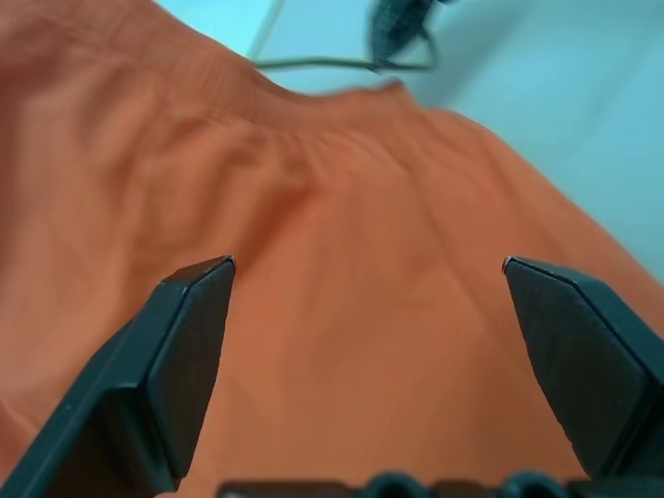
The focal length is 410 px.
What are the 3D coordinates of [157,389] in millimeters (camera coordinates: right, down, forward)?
(-26, 21, 61)

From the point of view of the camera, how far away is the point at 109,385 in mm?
58

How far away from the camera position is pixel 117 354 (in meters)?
0.06

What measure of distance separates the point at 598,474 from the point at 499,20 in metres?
0.36

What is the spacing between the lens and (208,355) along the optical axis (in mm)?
81

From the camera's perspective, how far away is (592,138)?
0.753ft

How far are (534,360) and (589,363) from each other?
0.065 feet

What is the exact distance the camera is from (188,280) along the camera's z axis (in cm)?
7.9

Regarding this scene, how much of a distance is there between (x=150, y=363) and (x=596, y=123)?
267 millimetres

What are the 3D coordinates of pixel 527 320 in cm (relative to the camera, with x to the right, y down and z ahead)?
(4.6, 1.6, 9.5)

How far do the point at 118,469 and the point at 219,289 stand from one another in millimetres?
39

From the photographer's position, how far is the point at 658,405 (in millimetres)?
60

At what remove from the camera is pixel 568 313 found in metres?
0.08

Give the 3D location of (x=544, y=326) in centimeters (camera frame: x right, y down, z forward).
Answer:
(4.6, 1.6, 8.7)

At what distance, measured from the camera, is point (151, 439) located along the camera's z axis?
64mm

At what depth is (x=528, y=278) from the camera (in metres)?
0.10
